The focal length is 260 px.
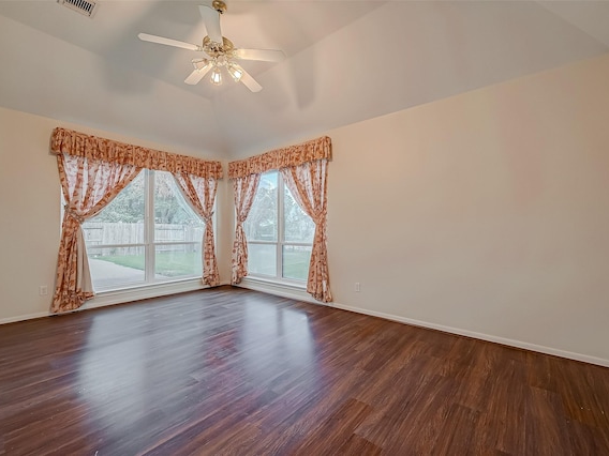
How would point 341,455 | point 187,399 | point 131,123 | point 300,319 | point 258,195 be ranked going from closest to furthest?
point 341,455 < point 187,399 < point 300,319 < point 131,123 < point 258,195

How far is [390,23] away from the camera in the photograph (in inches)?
97.3

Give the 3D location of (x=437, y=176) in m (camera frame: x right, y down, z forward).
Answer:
(1.54, -0.60, 2.97)

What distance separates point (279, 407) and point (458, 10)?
3.40 meters

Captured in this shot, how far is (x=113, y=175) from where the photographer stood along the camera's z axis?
405 centimetres

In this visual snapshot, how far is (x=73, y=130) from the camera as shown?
146 inches

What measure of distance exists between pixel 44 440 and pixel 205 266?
12.3 ft

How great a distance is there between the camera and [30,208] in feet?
11.4

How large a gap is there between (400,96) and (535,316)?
8.84 feet

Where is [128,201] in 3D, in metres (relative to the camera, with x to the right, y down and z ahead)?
(-2.84, -0.42, 4.36)

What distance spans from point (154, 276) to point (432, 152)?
15.5ft

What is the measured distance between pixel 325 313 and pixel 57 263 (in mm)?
3643

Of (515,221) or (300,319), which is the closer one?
(515,221)

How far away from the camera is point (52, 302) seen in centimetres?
357

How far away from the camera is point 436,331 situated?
9.61 ft

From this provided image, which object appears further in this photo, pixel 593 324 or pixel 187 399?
pixel 593 324

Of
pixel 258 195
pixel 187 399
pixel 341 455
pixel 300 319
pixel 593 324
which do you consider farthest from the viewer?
pixel 258 195

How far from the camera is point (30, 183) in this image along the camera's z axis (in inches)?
136

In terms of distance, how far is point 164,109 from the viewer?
4.08 m

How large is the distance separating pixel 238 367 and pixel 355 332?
52.6 inches

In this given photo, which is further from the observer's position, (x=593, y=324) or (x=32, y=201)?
(x=32, y=201)

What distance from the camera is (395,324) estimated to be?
3.15 meters

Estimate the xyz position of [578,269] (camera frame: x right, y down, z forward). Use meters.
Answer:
(2.40, 0.36, 2.22)
